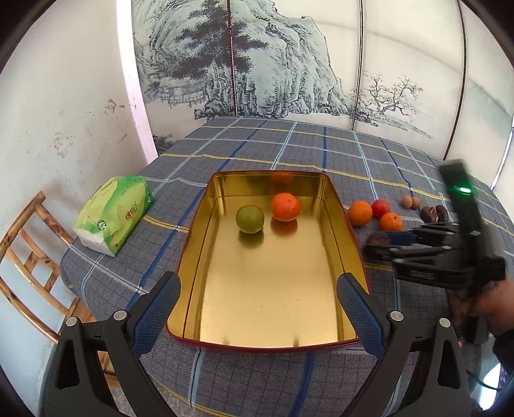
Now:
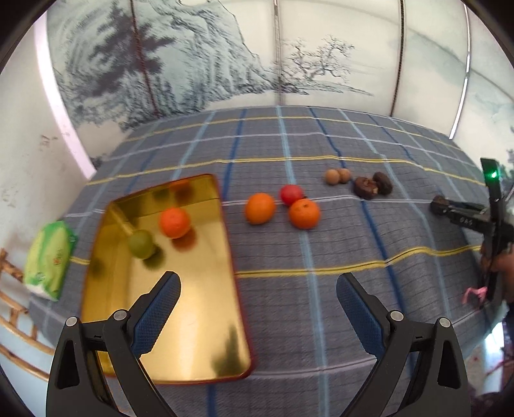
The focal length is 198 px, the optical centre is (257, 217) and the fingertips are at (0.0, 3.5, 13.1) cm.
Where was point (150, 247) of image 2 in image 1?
[260, 223]
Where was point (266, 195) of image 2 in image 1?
[366, 203]
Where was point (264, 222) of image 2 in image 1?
[363, 224]
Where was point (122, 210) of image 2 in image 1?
[225, 184]
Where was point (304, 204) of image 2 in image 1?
[394, 216]
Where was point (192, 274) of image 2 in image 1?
[294, 258]
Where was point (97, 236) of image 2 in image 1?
[201, 199]
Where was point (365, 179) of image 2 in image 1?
[431, 208]
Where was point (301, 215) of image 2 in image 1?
[392, 224]
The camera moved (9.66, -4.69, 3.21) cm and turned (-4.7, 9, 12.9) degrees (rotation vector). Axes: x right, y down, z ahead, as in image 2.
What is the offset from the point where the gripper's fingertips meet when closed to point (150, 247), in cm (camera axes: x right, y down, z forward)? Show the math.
Match in image 1: (260, 223)
Lens distortion: too large to triangulate
Estimated depth ≈ 21.8 cm
Right of the camera ≈ -13.3 cm
Down from the camera ≈ 3.7 cm
Offset = (right, down, depth) - fingertips = (-13.3, 3.7, 21.8) - (0.0, 3.5, 13.1) = (-13.3, 0.2, 8.7) cm
Would closing now pinch that exact spot? no
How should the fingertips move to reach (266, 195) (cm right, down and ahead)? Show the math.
Match in image 1: (366, 203)
Lens distortion: too large to triangulate
Estimated depth ≈ 24.7 cm
Right of the camera = (x - centre x) * depth / focal length = (266 - 257) * 24.7 / 198 = 1.1 cm
Down from the camera = (y - centre y) * depth / focal length = (195 - 217) * 24.7 / 198 = -2.7 cm
Offset = (right, down, depth) - fingertips = (1.1, -2.7, 24.7) - (0.0, 3.5, 13.1) = (1.1, -6.2, 11.6) cm
Would closing now pinch that exact spot? no
